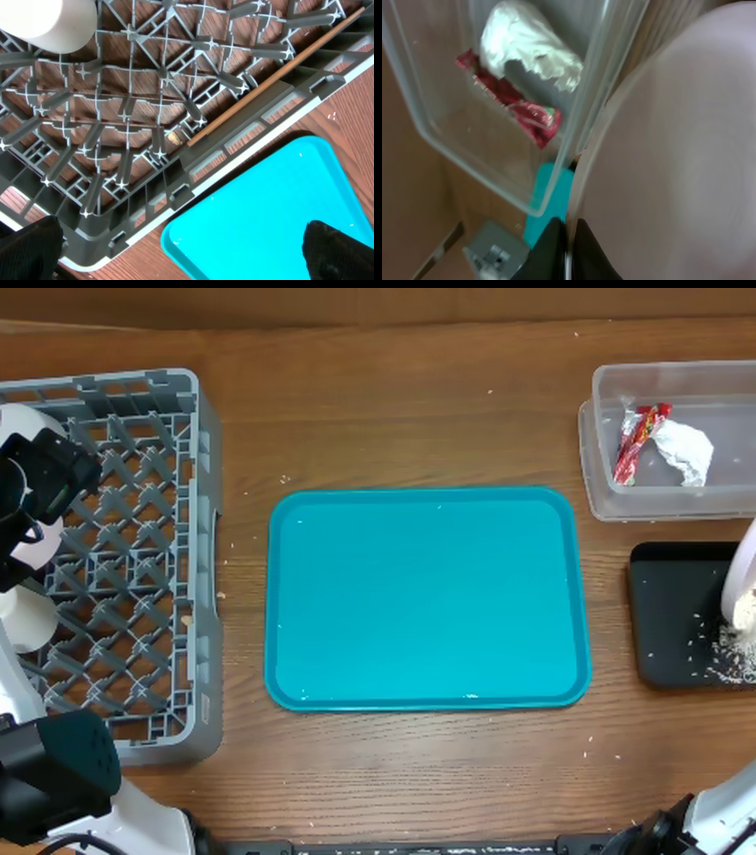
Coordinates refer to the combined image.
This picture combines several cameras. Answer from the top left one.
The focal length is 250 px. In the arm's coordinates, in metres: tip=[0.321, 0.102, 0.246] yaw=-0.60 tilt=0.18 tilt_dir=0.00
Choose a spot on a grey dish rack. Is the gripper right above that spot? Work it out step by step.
Grey dish rack: pixel (167, 117)
Spot straight below the gripper: (154, 102)
Offset right in the picture ≈ 0.015 m
Offset up in the picture ≈ -0.022 m
Picture right, in the arm's axes = (cos(yaw), sin(yaw)) = (cos(-0.60), sin(-0.60)) = (0.825, -0.565)
Picture up, in the arm's axes = (-sin(yaw), cos(yaw)) = (0.565, 0.825)
Move = offset right × picture right + offset up × picture up = 0.015 × (0.825, -0.565) + (-0.022) × (0.565, 0.825) = (0.000, -0.027) m
Goal = tip + move = (0.321, 0.102) + (0.000, -0.027) = (0.321, 0.075) m
Distance to move = √(0.000² + (-0.027)²) = 0.027 m
Lined up (within 0.02 m)? 0.027 ≥ 0.02, so no
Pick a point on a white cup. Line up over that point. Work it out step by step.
White cup: pixel (43, 19)
Spot straight below the gripper: (154, 102)
Offset right in the picture ≈ -0.082 m
Offset up in the picture ≈ 0.083 m
Picture right, in the arm's axes = (cos(yaw), sin(yaw)) = (cos(-0.60), sin(-0.60)) = (0.825, -0.565)
Picture up, in the arm's axes = (-sin(yaw), cos(yaw)) = (0.565, 0.825)
Move = offset right × picture right + offset up × picture up = -0.082 × (0.825, -0.565) + 0.083 × (0.565, 0.825) = (-0.021, 0.115) m
Goal = tip + move = (0.321, 0.102) + (-0.021, 0.115) = (0.300, 0.217) m
Distance to move = √((-0.021)² + 0.115²) = 0.117 m
Lined up to begin with (within 0.02 m)? 0.117 ≥ 0.02, so no
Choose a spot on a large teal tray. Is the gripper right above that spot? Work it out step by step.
Large teal tray: pixel (285, 217)
Spot straight below the gripper: (154, 102)
Offset right in the picture ≈ 0.214 m
Offset up in the picture ≈ -0.206 m
Picture right, in the arm's axes = (cos(yaw), sin(yaw)) = (cos(-0.60), sin(-0.60)) = (0.825, -0.565)
Picture up, in the arm's axes = (-sin(yaw), cos(yaw)) = (0.565, 0.825)
Move = offset right × picture right + offset up × picture up = 0.214 × (0.825, -0.565) + (-0.206) × (0.565, 0.825) = (0.060, -0.291) m
Goal = tip + move = (0.321, 0.102) + (0.060, -0.291) = (0.381, -0.189) m
Distance to move = √(0.060² + (-0.291)²) = 0.297 m
Lined up (within 0.02 m)? 0.297 ≥ 0.02, so no
